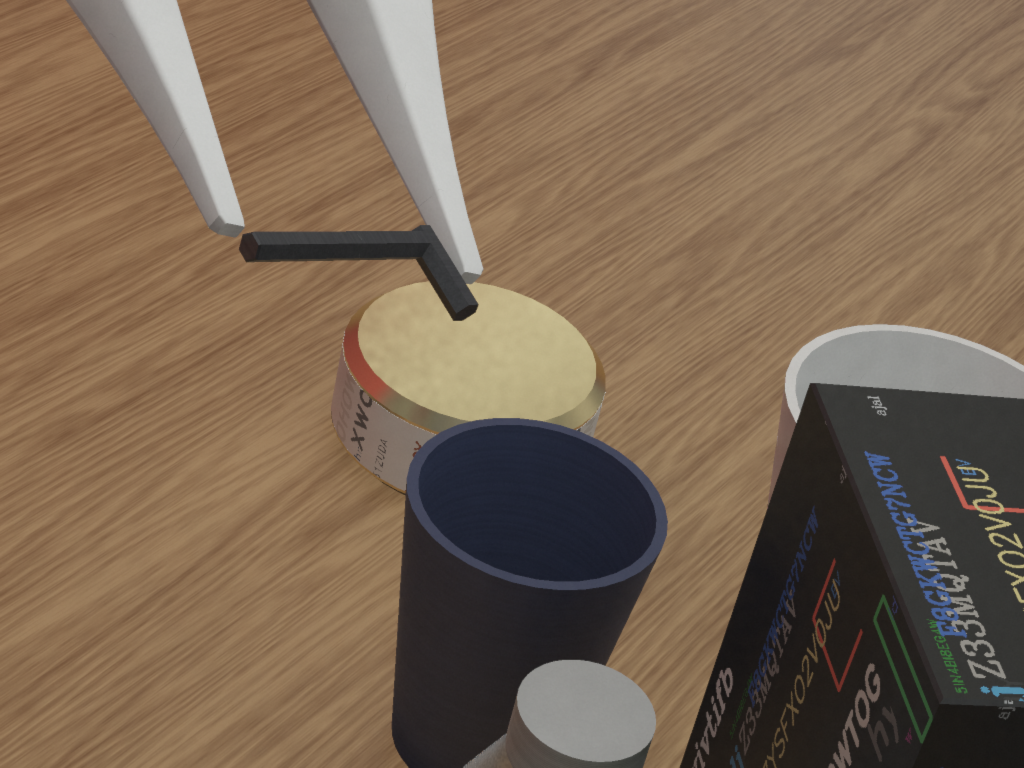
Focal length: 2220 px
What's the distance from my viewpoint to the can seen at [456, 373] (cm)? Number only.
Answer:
69.0
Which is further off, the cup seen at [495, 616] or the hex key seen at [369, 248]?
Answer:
cup
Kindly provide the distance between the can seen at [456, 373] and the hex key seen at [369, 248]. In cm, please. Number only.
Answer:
26.3
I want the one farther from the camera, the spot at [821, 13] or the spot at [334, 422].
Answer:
spot at [821, 13]
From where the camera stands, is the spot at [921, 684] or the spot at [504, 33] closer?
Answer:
spot at [921, 684]
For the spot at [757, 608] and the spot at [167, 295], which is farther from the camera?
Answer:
spot at [167, 295]
